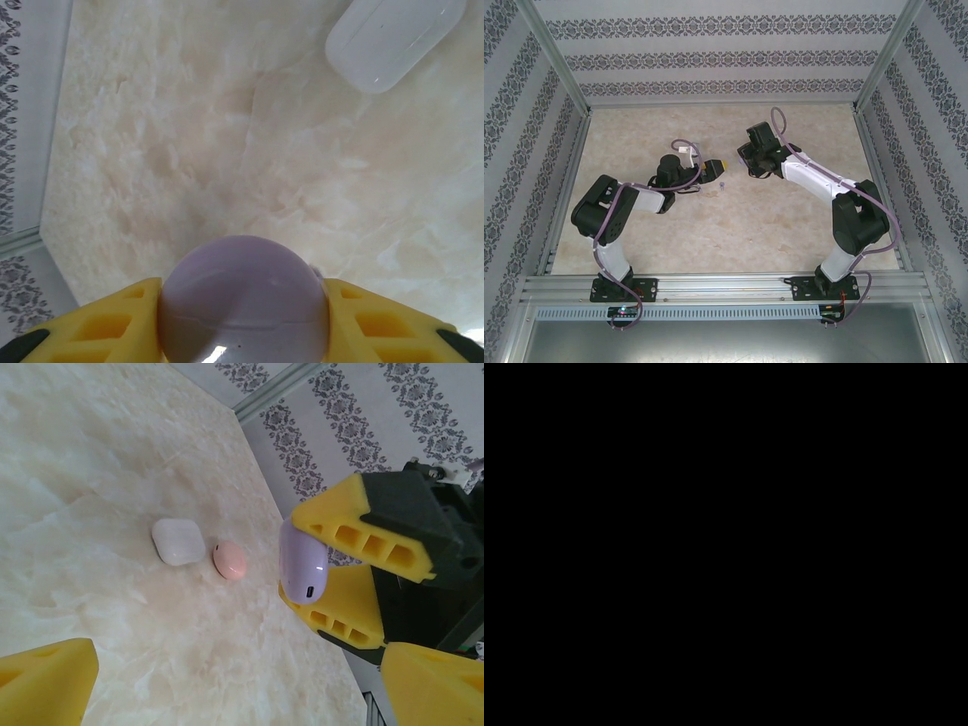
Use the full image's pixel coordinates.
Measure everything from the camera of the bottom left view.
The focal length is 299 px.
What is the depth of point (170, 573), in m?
0.271
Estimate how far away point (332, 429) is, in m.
0.665
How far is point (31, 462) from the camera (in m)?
0.199
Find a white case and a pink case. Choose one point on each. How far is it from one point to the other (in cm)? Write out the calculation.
White case: at (178, 542), depth ≈ 26.8 cm
Pink case: at (229, 559), depth ≈ 33.6 cm
Offset in the image plane ≈ 4.7 cm
Depth offset = 33.6 - 26.8 = 6.8 cm
Total distance = sqrt(offset in the image plane^2 + depth offset^2) = sqrt(4.7^2 + 6.8^2) = 8.3 cm
